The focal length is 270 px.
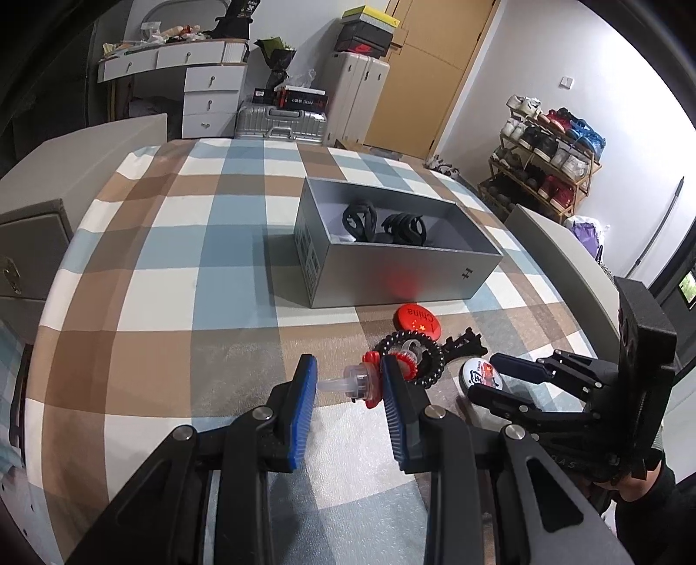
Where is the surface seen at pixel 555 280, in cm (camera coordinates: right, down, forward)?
(40.6, -3.3, 40.9)

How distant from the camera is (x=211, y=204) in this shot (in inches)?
10.23

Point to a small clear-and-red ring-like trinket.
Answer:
[363, 385]

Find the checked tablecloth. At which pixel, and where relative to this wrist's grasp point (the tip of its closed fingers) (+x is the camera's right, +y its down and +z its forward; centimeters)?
(174, 270), offset (-14.5, -5.7, 5.9)

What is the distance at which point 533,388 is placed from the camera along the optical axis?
0.213 metres

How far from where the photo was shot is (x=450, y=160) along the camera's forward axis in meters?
2.099

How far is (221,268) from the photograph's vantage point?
0.674 feet

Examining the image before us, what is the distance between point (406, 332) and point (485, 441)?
13.7cm

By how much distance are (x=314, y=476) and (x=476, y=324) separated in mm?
206

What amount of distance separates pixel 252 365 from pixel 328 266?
0.082 m

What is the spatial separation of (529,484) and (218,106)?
1736mm

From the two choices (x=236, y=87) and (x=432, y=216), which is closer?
(x=432, y=216)

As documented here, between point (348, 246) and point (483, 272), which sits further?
point (483, 272)

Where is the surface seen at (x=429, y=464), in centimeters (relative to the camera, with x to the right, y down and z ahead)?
(2.3, 4.7, 6.3)

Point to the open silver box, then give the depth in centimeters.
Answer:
[392,278], 20.5 centimeters

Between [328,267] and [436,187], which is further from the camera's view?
[436,187]

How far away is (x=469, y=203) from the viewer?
49.8 centimetres

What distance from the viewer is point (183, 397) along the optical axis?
0.431 feet

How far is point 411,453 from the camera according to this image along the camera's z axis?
0.064 m

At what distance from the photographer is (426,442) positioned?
0.223 feet
